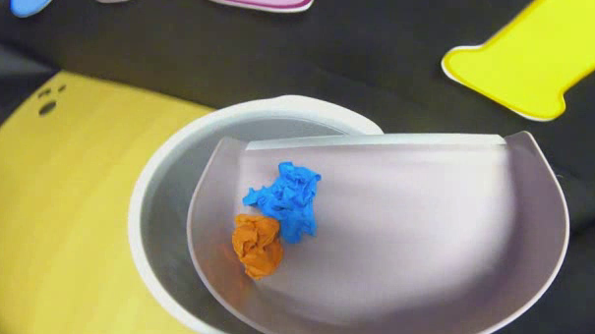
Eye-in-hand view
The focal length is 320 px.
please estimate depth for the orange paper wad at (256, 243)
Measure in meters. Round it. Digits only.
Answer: 0.16
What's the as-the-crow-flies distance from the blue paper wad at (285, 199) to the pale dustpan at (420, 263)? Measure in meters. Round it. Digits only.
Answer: 0.08
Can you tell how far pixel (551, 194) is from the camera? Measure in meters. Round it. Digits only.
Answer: 0.12
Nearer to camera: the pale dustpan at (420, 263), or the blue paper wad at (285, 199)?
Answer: pale dustpan
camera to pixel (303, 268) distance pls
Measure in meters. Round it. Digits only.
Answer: 0.16
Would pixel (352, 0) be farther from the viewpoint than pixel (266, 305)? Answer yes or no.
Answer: Yes
